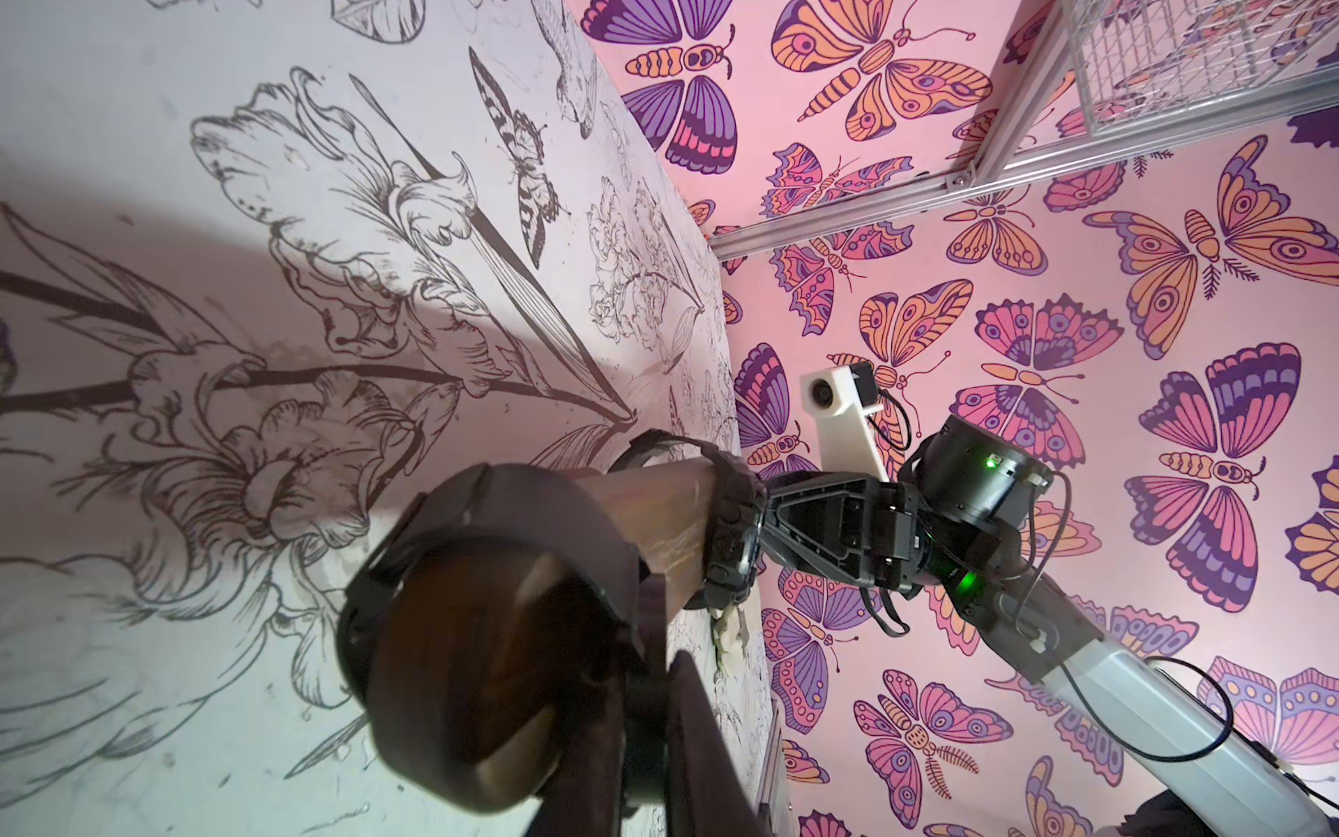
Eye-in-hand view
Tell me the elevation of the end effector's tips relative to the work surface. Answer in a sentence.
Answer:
The tool tip's height over the work surface is 9.4 centimeters.
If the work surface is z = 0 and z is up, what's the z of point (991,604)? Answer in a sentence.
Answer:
Point (991,604) is 23.0 centimeters above the work surface.
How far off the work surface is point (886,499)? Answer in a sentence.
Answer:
Point (886,499) is 16.6 centimeters above the work surface.
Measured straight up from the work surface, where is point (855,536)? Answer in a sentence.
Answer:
Relative to the work surface, the height of point (855,536) is 14.3 centimeters.
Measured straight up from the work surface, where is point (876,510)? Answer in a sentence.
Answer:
Relative to the work surface, the height of point (876,510) is 15.8 centimeters.
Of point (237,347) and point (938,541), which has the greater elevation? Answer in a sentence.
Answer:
The one that's higher is point (938,541).
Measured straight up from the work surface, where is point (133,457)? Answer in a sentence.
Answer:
Point (133,457) is 0.0 centimeters above the work surface.
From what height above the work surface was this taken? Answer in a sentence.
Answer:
The camera is 13.3 centimeters above the work surface.
